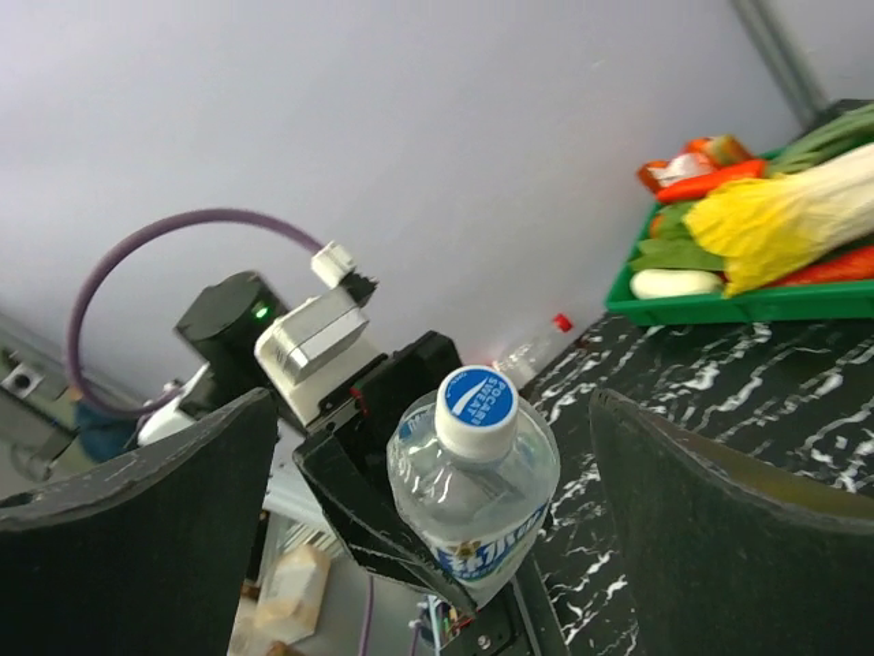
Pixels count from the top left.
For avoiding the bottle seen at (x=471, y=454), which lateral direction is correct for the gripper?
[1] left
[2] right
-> 1
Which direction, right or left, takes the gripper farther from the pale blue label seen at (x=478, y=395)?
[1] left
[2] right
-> 1
